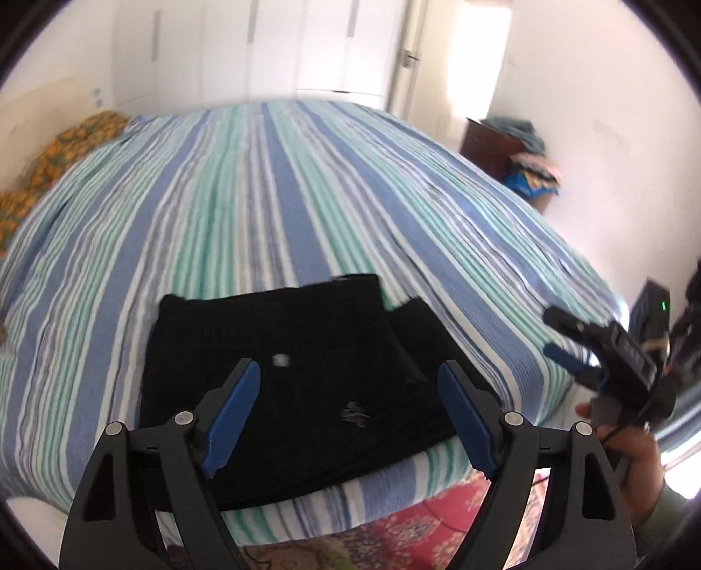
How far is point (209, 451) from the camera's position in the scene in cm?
6.1

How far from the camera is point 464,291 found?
387mm

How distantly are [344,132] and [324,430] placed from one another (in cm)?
95.6

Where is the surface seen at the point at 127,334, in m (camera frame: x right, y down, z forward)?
(-0.280, 0.056, 0.255)

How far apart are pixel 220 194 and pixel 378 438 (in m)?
0.519

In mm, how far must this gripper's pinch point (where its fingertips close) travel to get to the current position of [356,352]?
146

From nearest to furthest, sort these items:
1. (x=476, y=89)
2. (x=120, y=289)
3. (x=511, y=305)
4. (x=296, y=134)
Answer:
(x=120, y=289), (x=511, y=305), (x=296, y=134), (x=476, y=89)

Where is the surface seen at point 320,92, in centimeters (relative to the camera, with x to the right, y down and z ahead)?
(-23.8, -164.3, 180.7)

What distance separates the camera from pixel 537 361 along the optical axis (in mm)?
286

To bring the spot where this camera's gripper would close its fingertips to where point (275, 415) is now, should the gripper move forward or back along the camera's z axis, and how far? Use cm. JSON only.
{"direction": "forward", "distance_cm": 8.8}

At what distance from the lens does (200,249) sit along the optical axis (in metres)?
0.379

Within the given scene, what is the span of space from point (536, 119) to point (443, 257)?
211.5 centimetres

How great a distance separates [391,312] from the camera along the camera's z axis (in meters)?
0.331

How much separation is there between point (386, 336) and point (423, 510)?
0.580 meters

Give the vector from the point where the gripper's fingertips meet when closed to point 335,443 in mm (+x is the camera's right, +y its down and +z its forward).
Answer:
(-11, 98, 77)

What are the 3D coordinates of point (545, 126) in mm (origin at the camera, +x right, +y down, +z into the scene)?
(1524, -1261, 1386)

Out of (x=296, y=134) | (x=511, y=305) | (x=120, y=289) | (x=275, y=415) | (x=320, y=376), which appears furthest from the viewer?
(x=296, y=134)

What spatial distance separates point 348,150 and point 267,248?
0.501 metres

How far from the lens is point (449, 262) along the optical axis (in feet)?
1.418

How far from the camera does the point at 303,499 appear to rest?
0.172 metres

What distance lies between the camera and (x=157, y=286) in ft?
1.039

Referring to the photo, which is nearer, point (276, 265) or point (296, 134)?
point (276, 265)

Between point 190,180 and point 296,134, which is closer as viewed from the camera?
point 190,180

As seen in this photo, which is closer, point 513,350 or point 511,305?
point 513,350

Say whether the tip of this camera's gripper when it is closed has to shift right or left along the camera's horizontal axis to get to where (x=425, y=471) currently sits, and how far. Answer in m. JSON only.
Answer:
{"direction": "right", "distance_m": 0.070}

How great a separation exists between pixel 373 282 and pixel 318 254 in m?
0.113

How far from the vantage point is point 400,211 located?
52.0 centimetres
